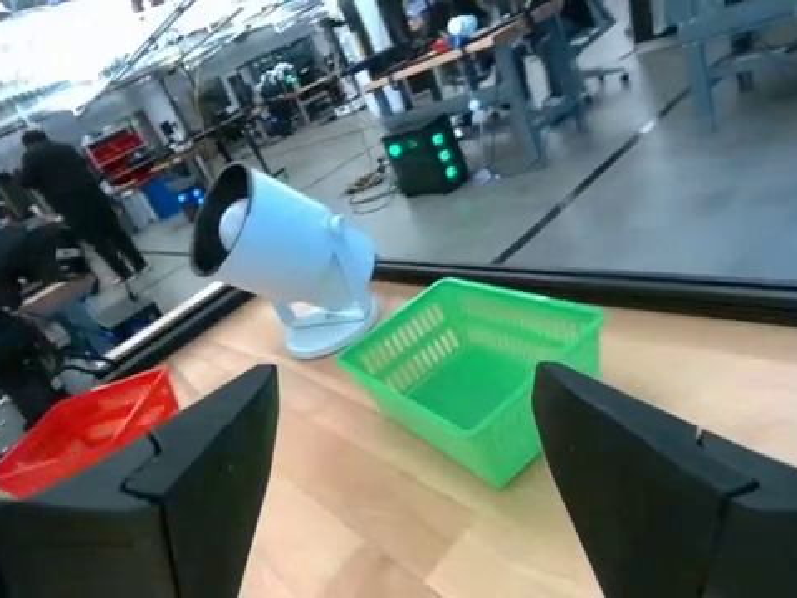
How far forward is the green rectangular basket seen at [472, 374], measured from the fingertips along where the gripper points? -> around 25.7 centimeters
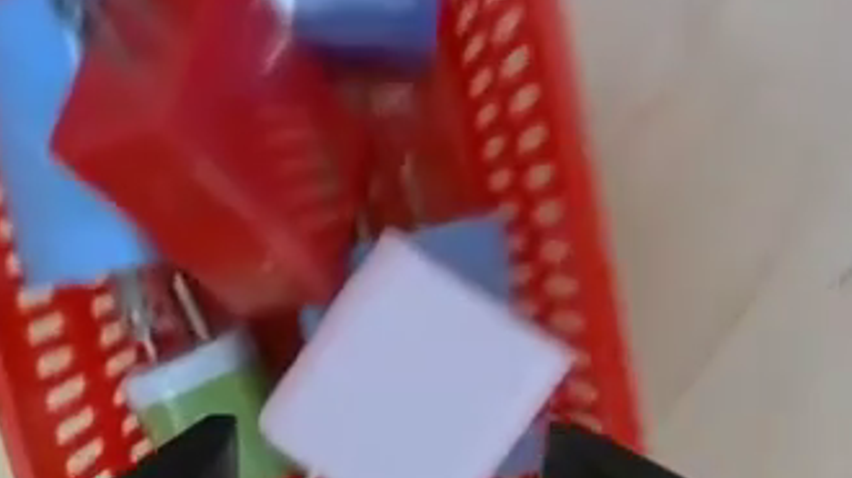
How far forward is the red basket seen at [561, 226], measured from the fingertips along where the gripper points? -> around 4.6 centimeters
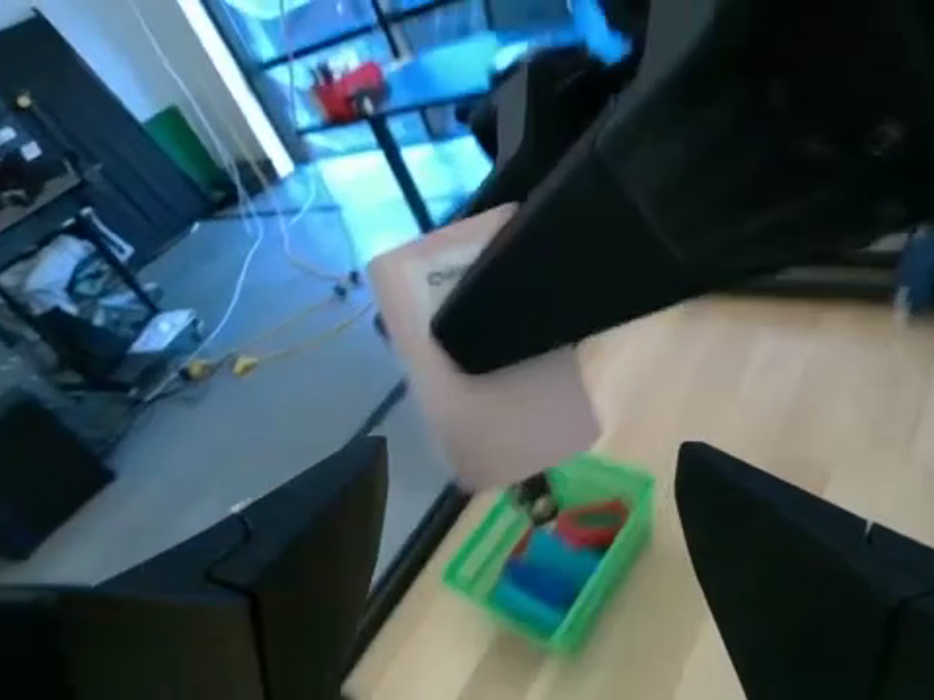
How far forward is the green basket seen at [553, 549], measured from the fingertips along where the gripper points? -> around 31.2 centimeters
